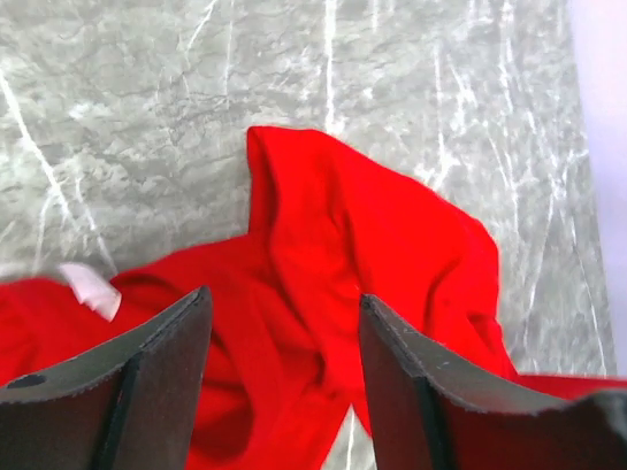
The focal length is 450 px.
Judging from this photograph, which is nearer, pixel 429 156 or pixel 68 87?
pixel 68 87

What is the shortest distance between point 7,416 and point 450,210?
309 mm

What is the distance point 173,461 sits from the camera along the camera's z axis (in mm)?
106

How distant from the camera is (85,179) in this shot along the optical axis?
0.224 m

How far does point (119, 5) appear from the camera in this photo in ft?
0.776

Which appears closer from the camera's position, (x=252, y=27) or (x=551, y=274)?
(x=252, y=27)

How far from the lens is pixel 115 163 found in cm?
23.3

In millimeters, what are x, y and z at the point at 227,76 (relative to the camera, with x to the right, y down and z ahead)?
(-52, -95, 270)

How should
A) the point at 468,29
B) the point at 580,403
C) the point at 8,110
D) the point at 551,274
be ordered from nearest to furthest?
the point at 580,403, the point at 8,110, the point at 468,29, the point at 551,274

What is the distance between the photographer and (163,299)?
0.717 ft

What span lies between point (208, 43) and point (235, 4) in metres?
0.033

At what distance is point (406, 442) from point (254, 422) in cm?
15.9

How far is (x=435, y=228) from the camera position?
30.7cm

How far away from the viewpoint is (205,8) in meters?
0.264

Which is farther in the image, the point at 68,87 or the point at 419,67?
the point at 419,67

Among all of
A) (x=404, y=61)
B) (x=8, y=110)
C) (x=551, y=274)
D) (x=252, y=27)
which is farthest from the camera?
(x=551, y=274)

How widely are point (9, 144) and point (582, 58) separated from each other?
1.884 feet

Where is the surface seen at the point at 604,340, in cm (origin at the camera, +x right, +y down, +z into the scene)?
(34.8, 12.7, 53.8)

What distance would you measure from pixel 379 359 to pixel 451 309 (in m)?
0.196

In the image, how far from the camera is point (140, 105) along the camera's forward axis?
0.791 ft

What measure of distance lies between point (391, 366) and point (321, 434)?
0.213 meters

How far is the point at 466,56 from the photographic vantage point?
0.402 m

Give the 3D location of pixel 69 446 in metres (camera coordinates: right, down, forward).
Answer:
(-0.033, 0.029, 0.059)
